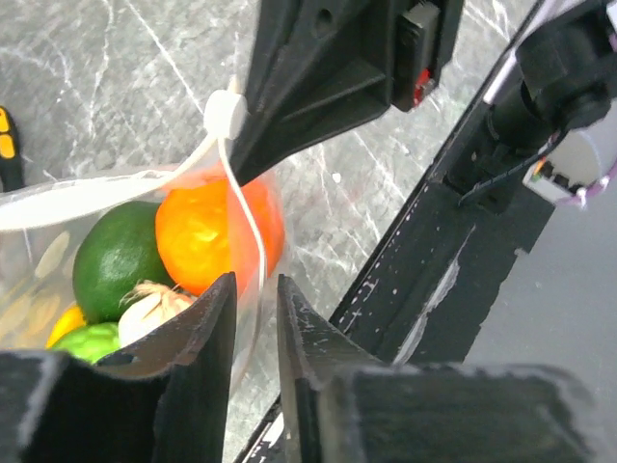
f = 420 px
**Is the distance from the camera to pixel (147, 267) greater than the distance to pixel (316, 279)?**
No.

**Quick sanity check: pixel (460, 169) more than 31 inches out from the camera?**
No.

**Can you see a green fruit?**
Yes.

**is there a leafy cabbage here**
No.

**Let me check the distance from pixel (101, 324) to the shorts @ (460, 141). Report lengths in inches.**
Not visible.

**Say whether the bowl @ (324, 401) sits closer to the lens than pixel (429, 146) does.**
No bowl visible.

